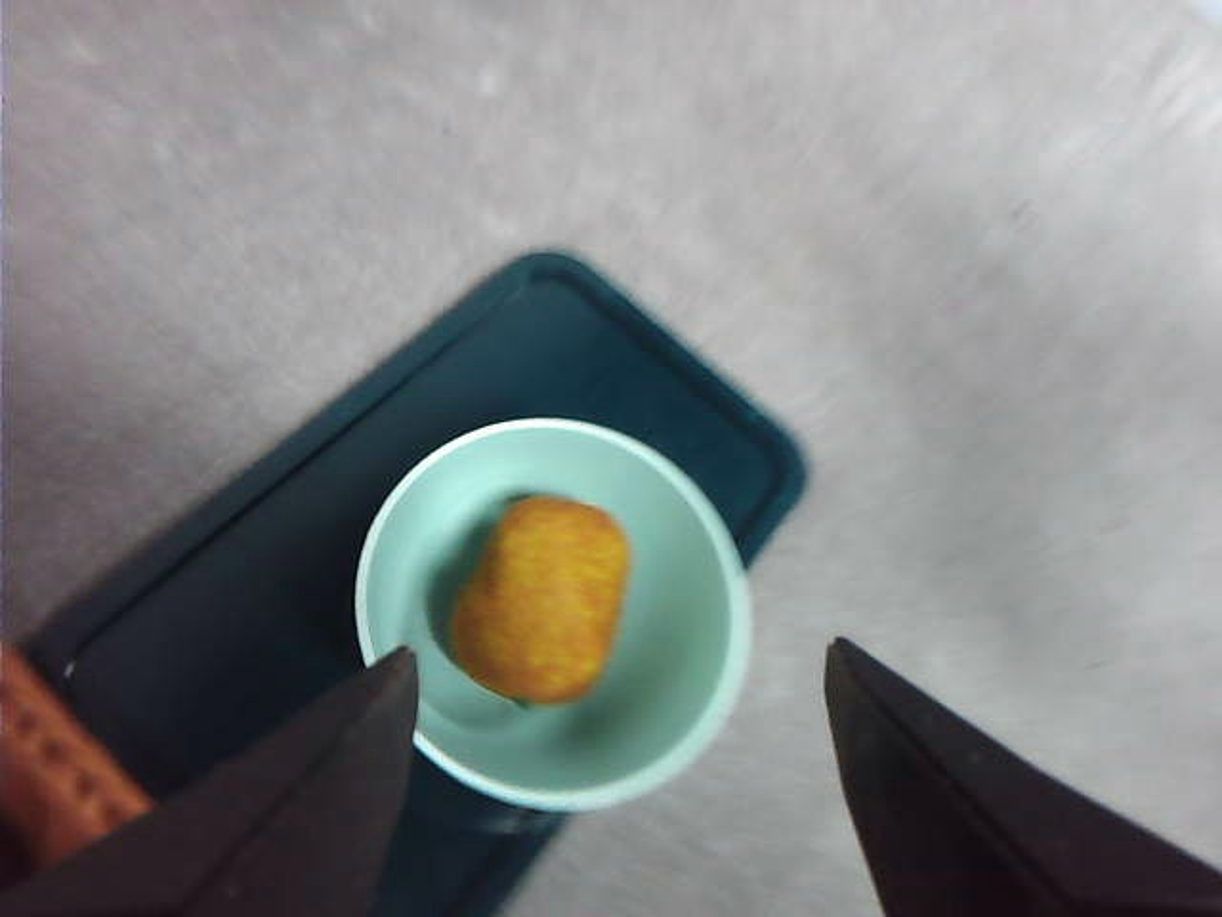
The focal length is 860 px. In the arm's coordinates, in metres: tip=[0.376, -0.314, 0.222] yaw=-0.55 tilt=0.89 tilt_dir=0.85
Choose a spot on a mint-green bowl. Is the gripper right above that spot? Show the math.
Mint-green bowl: pixel (600, 749)
Where the gripper would land: (527, 807)
Offset right in the picture ≈ 0.025 m
Offset up in the picture ≈ 0.021 m
Picture right, in the arm's axes = (cos(yaw), sin(yaw)) = (cos(-0.55), sin(-0.55)) = (0.853, -0.523)
Picture up, in the arm's axes = (-sin(yaw), cos(yaw)) = (0.523, 0.853)
Move = offset right · picture right + offset up · picture up = 0.025 · (0.853, -0.523) + 0.021 · (0.523, 0.853) = (0.032, 0.005) m
Goal = tip + move = (0.376, -0.314) + (0.032, 0.005) = (0.408, -0.309) m
Distance to move = √(0.032² + 0.005²) = 0.032 m
Lined up (within 0.02 m)? 0.032 ≥ 0.02, so no
